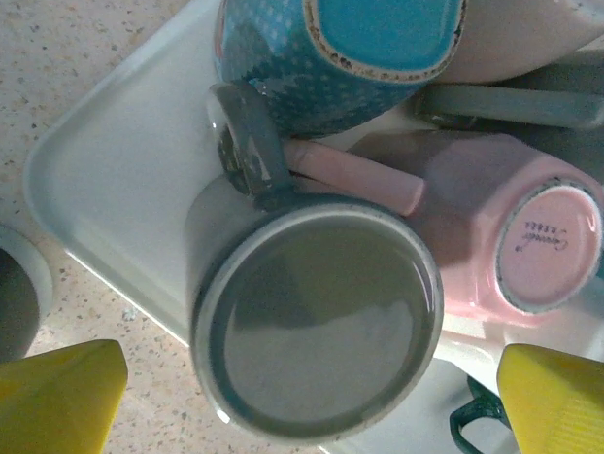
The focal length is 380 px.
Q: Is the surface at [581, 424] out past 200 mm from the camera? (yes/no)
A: no
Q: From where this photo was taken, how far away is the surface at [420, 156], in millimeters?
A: 149 mm
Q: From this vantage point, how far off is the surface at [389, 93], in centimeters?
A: 11.3 cm
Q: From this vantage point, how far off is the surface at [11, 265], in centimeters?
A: 15.1 cm
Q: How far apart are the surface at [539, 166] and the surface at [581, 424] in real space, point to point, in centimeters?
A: 8.2 cm
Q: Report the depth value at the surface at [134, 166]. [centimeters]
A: 18.6 cm
